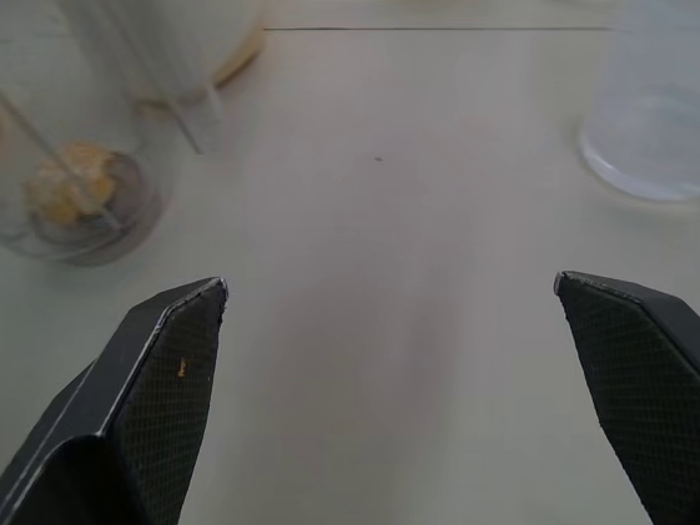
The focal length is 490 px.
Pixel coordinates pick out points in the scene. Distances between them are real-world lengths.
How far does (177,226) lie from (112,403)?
0.258 metres

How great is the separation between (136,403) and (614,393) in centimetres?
7.2

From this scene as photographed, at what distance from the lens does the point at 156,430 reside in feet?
0.215

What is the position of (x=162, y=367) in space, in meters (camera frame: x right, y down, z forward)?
(-0.026, 0.015, 0.069)

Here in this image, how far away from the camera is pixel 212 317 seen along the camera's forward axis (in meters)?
0.093

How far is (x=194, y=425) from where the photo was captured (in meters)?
0.079

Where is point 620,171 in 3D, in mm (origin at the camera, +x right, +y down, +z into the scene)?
(156, -53, 281)

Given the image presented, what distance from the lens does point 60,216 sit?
0.306m

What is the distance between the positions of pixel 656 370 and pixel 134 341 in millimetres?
74

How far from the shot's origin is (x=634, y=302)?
76mm

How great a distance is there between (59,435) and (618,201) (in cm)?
28.7

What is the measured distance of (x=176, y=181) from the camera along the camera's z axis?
32.0 cm

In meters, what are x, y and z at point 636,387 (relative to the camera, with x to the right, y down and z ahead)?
(0.043, 0.019, 0.074)

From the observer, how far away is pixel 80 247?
30.1cm

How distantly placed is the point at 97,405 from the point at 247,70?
355mm

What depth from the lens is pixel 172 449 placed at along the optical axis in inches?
2.76

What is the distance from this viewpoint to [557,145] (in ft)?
0.973
